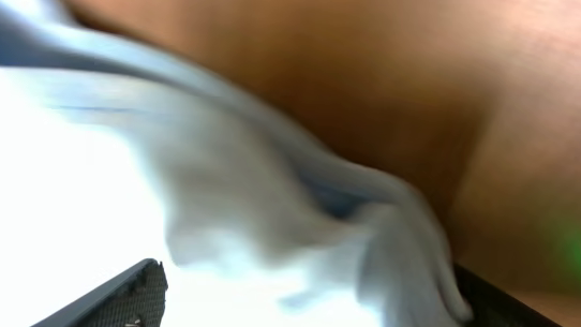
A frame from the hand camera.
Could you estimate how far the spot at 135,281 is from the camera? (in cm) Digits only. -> 8.1
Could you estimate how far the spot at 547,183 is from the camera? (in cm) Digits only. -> 7.3
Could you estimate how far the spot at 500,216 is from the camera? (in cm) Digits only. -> 8.0
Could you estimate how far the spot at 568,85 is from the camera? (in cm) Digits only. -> 5.9
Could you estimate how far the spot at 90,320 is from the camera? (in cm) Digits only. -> 6.4
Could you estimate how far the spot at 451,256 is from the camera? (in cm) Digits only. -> 9.0
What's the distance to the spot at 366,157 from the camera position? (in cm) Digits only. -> 7.6
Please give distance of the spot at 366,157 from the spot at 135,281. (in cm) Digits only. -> 5.9
